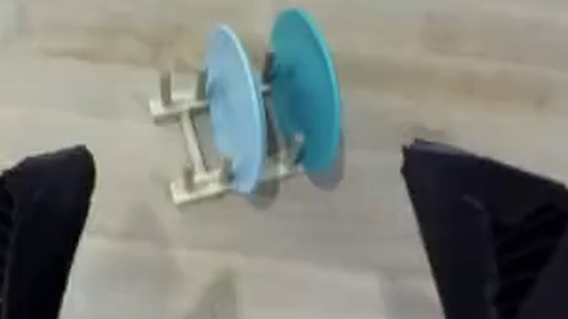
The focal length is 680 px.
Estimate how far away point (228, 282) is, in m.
0.481
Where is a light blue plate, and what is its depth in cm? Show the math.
Location: (232, 88)
Opposite edges: (222, 24), (251, 191)
Size in the image = sqrt((251 - 222)**2 + (191 - 24)**2) = 169 px
Real size ~ 11.0 cm
Distance = focal length * real size / size in the image = 680 * 11.0 / 169 = 44.3 cm
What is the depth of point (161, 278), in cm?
47.9
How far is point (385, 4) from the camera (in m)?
0.573
